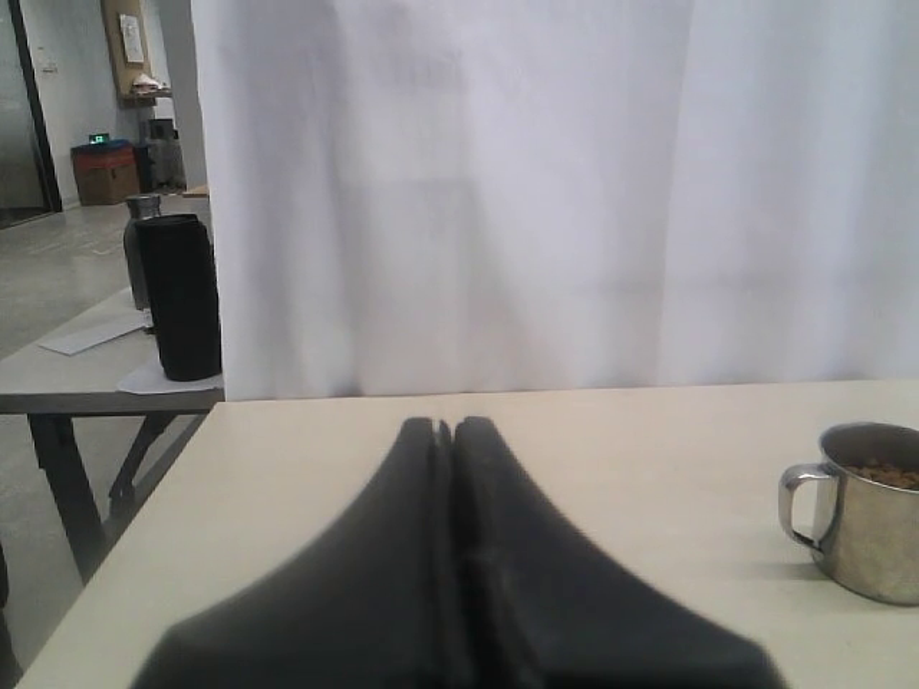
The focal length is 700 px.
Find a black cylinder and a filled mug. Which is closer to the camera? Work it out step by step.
Black cylinder: pixel (180, 294), depth: about 78.2 cm
Filled mug: pixel (868, 511), depth: about 40.0 cm
Compare the depths: 40.0 < 78.2
Closer: filled mug
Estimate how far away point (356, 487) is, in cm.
55.9
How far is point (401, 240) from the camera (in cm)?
67.6
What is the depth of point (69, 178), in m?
4.40
